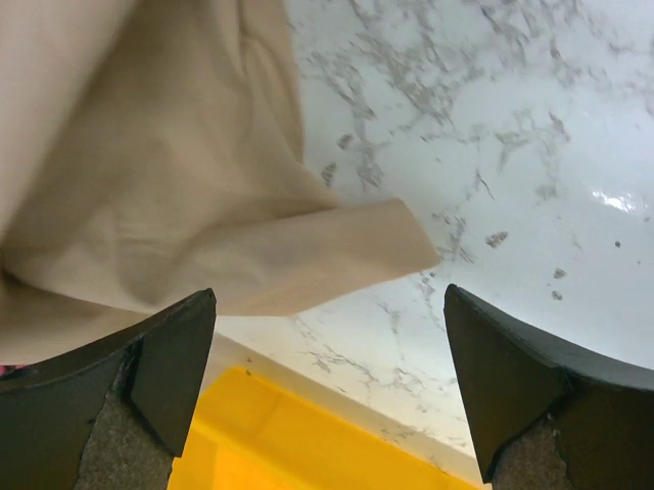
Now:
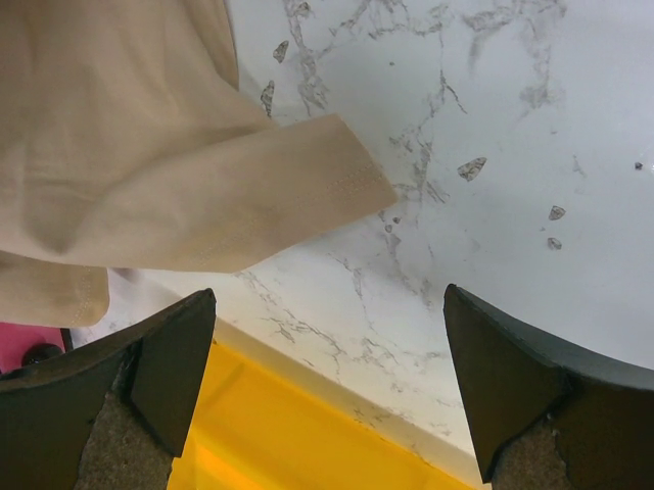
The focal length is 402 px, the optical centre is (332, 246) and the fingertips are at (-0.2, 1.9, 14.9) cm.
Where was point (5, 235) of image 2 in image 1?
[99, 289]
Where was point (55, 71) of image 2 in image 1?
[138, 145]
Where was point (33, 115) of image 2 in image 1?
[116, 181]
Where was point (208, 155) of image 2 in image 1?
[283, 223]
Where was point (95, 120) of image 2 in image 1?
[170, 186]
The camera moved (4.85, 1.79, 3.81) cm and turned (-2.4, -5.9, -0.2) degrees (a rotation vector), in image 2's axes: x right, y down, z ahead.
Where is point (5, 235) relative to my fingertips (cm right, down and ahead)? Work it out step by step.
In image 1: (99, 289)
Lens distortion: small
Corrected for the turn = (99, 289) rotated by (2.4, 5.9, 0.2) degrees = (152, 270)
Disparity in x = 152 − 5 = 147 px
Pixels from centre = 152 − 332 = -180 px
Depth = (focal length × move right − pixels from centre × move ahead) / disparity = (402 × 4.85 − (-180) × 3.81) / 147 = (1949.7 − (-685.8)) / 147 = 2635.5 / 147 = 17.9 cm
Right of the camera ≈ -14.8 cm
Down from the camera ≈ -0.5 cm
From the fingertips = (right, down, depth) − fingertips = (-14.8, -0.5, 17.9) − (-0.2, 1.9, 14.9) = (-14.6, -2.4, 3.0) cm
Between the fingers? no
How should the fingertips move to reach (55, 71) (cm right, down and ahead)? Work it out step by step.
In image 1: (138, 145)
Lens distortion: small
Corrected for the turn = (138, 145) rotated by (2.4, 5.9, 0.2) degrees = (185, 131)
Disparity in x = 185 − 55 = 130 px
Pixels from centre = 185 − 332 = -147 px
Depth = (focal length × move right − pixels from centre × move ahead) / disparity = (402 × 4.85 − (-147) × 3.81) / 130 = (1949.7 − (-560.07)) / 130 = 2509.77 / 130 = 19.3 cm
Right of the camera ≈ -13.5 cm
Down from the camera ≈ -8.5 cm
From the fingertips = (right, down, depth) − fingertips = (-13.5, -8.5, 19.3) − (-0.2, 1.9, 14.9) = (-13.3, -10.4, 4.4) cm
Between the fingers? no
